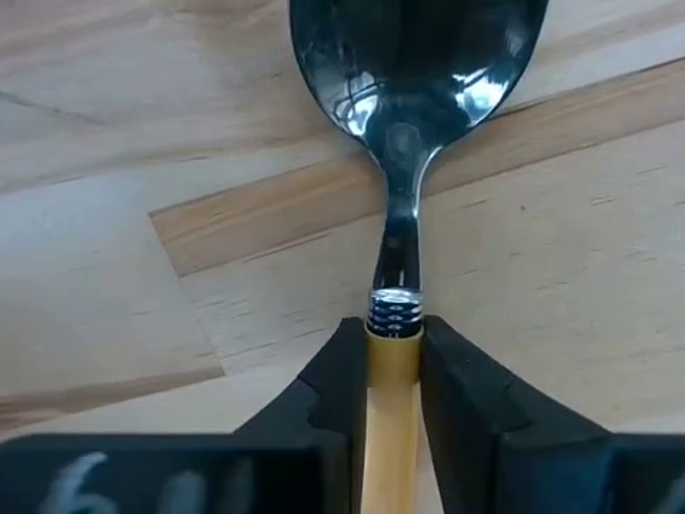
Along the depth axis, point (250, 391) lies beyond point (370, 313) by 2.5 cm.
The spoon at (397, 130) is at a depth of 8.7 cm.
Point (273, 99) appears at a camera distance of 9.3 cm.
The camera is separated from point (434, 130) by 8.7 cm.
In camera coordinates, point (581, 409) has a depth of 12.3 cm.
